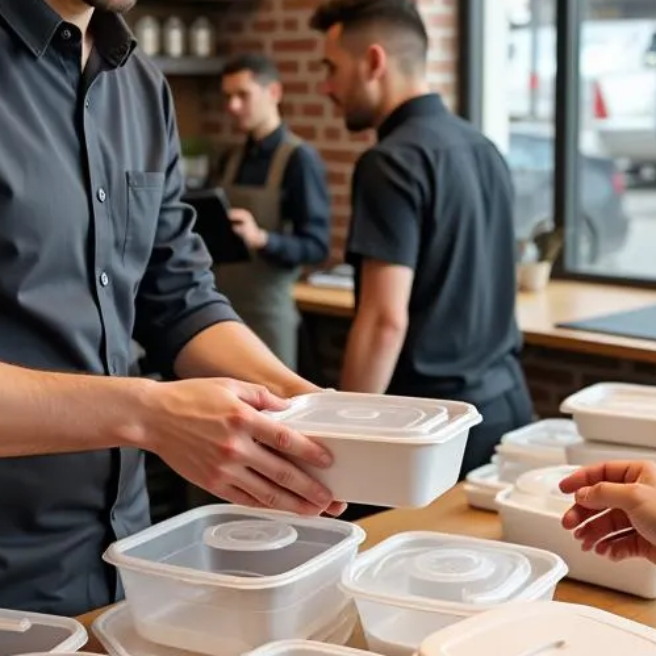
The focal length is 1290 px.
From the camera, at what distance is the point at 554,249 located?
4374 millimetres

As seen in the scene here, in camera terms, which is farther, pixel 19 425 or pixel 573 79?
pixel 573 79

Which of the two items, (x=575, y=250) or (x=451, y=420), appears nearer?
(x=451, y=420)

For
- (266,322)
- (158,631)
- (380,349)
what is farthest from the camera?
(266,322)

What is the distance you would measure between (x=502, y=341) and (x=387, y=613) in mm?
1605

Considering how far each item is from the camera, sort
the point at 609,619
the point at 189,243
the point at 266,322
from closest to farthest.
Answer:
the point at 609,619 → the point at 189,243 → the point at 266,322

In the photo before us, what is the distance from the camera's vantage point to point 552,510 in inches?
68.0

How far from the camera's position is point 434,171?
281 centimetres

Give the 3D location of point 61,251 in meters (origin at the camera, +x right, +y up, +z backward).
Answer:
(-0.33, 0.10, -1.62)

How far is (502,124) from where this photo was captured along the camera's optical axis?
4.91 metres

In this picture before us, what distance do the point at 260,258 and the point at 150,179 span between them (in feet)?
8.37

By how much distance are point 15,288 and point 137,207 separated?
0.87 ft

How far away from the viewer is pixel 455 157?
2849 mm

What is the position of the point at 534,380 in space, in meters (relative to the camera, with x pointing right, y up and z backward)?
(0.69, -0.18, -4.27)

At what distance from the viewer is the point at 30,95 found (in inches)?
64.6

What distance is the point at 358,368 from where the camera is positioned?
9.19ft

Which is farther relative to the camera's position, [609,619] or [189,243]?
[189,243]

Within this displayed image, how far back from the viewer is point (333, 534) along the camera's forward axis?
1606mm

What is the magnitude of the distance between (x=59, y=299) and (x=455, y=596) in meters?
0.61

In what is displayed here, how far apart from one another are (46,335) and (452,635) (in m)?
0.69

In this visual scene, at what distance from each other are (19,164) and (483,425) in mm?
1528

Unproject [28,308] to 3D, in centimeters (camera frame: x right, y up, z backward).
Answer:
(-36, 2, -157)

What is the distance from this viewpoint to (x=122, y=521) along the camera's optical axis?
1.71m
